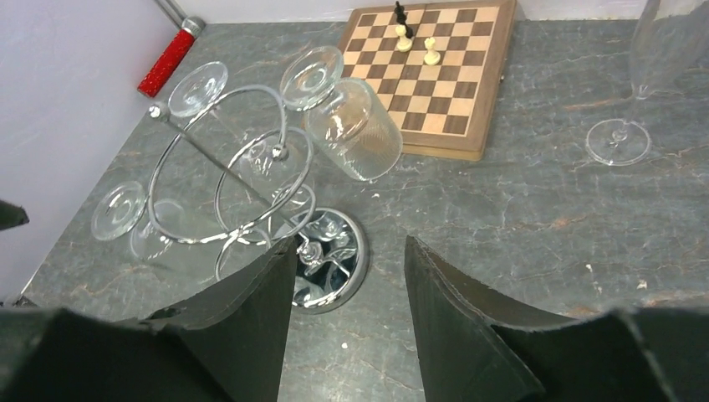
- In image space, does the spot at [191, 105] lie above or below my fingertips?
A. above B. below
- A
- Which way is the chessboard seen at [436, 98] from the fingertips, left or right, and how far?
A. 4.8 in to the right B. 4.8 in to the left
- A
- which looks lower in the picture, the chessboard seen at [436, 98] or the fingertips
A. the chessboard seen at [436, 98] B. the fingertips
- B
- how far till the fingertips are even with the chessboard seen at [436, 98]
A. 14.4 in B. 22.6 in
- A
